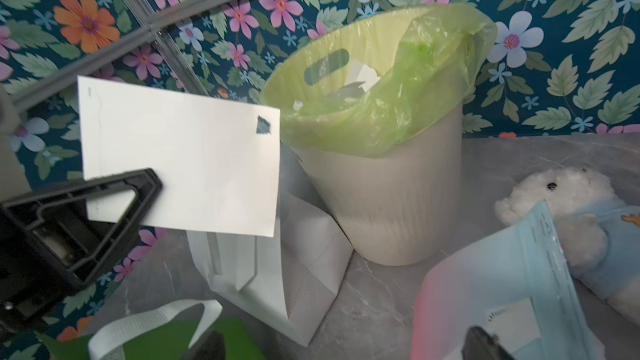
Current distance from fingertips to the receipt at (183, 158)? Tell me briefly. About 150 mm from the receipt at (183, 158).
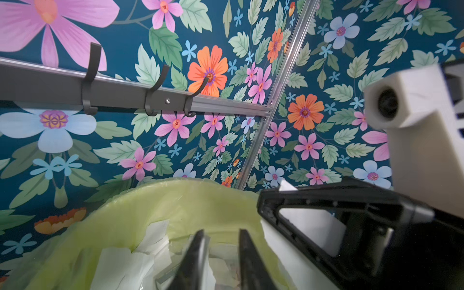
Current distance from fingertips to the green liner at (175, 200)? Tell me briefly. About 186 mm from the green liner at (175, 200).
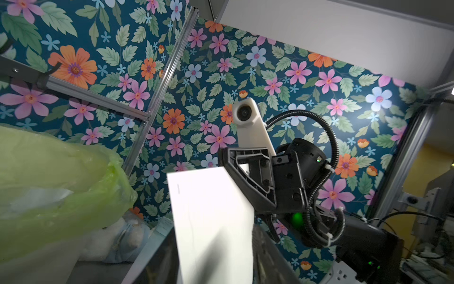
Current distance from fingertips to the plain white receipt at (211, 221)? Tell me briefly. About 8 mm from the plain white receipt at (211, 221).
